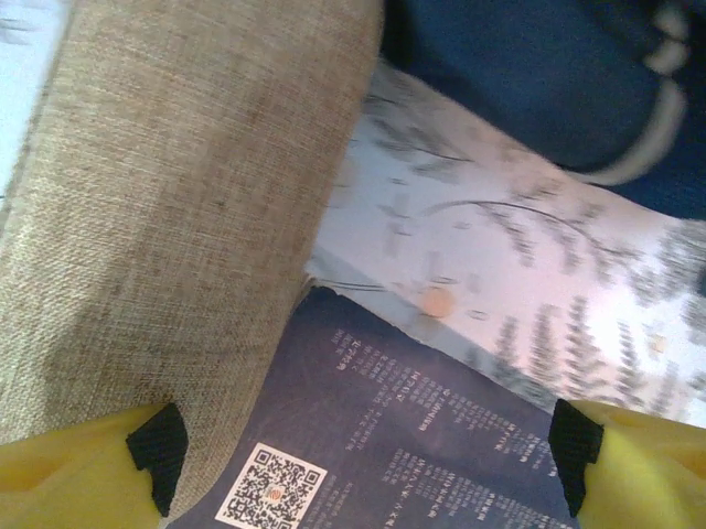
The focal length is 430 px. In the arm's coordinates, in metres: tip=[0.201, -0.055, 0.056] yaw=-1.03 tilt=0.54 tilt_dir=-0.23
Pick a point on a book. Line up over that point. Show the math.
Book: at (373, 430)
Spot straight below the gripper: (311, 369)
Gap right in the image: about 0.019 m
Gap up in the image: about -0.022 m
Image right, in the arm's axes = (cos(yaw), sin(yaw)) = (cos(-1.03), sin(-1.03)) = (0.515, -0.857)
Image up, in the arm's axes = (-sin(yaw), cos(yaw)) = (0.857, 0.515)
Move = gap right * image right + gap up * image up = 0.019 * (0.515, -0.857) + (-0.022) * (0.857, 0.515) = (-0.009, -0.028) m
New position = tip + move = (0.201, -0.055) + (-0.009, -0.028) = (0.192, -0.083) m
Distance to move = sqrt((-0.009)^2 + (-0.028)^2) = 0.029 m
Lined up already (within 0.02 m)? 0.029 >= 0.02, so no
